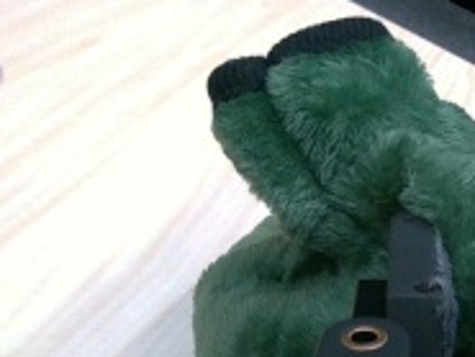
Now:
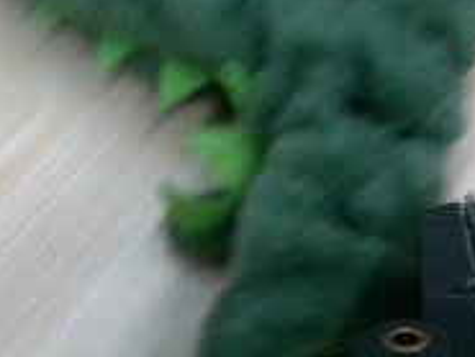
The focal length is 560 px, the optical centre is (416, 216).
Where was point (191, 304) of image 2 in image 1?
out of view
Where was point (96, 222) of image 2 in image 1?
out of view
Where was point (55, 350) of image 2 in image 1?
out of view
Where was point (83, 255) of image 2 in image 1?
out of view
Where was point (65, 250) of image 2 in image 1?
out of view
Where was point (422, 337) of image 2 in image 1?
on the gripper
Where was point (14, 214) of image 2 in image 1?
out of view
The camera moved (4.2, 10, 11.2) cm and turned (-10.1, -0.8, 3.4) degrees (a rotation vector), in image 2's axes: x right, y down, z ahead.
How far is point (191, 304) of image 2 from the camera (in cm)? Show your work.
Same point in image 1: out of view, so can't triangulate
Depth by eye ≈ 13.5 cm
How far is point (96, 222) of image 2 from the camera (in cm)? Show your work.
Same point in image 1: out of view, so can't triangulate
Depth by eye ≈ 13.9 cm
